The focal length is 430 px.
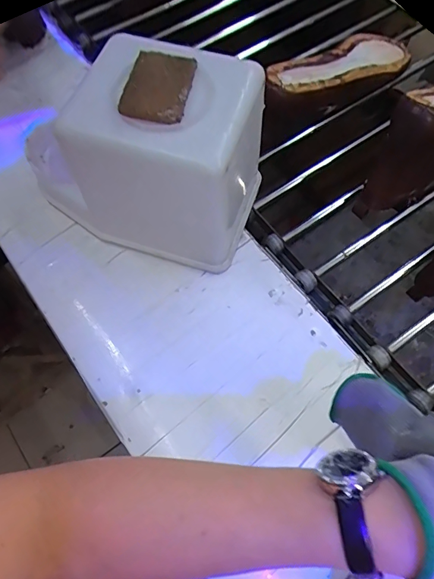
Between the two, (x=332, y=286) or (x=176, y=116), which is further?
(x=332, y=286)

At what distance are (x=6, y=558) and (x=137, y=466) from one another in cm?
7.4

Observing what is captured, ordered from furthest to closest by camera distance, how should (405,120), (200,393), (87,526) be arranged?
1. (405,120)
2. (200,393)
3. (87,526)

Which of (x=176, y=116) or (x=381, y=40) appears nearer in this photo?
(x=176, y=116)

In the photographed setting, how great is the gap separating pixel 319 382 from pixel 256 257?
0.152 meters

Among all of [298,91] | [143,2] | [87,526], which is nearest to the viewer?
[87,526]

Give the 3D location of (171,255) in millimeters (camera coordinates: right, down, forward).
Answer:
(-50, -37, 479)

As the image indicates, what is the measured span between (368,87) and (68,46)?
1.578 ft

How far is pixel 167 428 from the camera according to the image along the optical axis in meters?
0.406

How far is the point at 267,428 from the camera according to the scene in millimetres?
409

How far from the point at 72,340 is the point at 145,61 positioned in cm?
27.3

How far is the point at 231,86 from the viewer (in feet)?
1.238

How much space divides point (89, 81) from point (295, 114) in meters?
0.283

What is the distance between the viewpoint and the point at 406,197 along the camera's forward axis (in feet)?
1.800

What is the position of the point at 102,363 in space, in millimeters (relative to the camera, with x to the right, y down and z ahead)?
(-114, 74, 432)

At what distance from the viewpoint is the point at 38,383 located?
47.03 inches

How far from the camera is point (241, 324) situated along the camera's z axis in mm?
448

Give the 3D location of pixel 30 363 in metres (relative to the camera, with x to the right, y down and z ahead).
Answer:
(-0.489, 0.194, 1.136)

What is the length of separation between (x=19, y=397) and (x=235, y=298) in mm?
978

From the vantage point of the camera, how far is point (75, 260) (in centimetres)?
48.7

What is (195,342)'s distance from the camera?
1.444 feet

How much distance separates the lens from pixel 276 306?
1.500 feet
